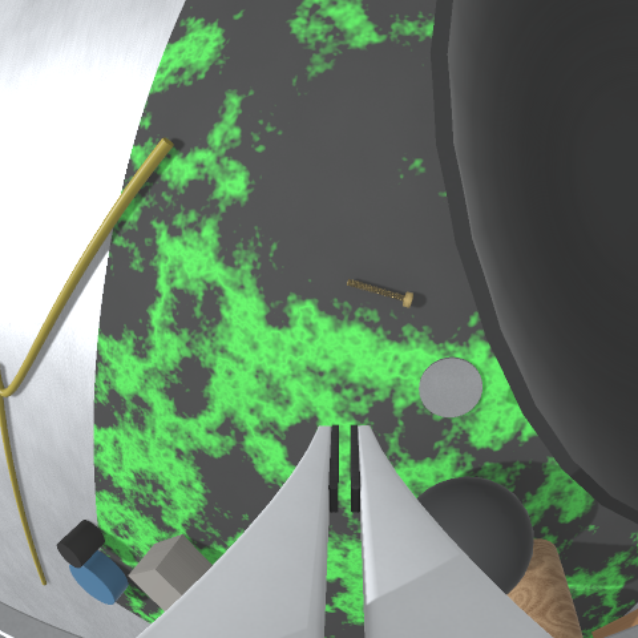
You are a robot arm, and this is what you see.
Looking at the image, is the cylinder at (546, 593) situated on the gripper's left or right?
right
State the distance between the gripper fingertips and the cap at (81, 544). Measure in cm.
Around 24.8 centimeters, I'd say.
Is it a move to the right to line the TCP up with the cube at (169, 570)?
No.
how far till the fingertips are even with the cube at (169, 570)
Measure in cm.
3.8 centimeters.
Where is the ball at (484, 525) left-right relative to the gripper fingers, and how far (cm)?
Close to 4.8 centimeters to the right.
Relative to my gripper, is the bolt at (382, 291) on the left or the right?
Right!
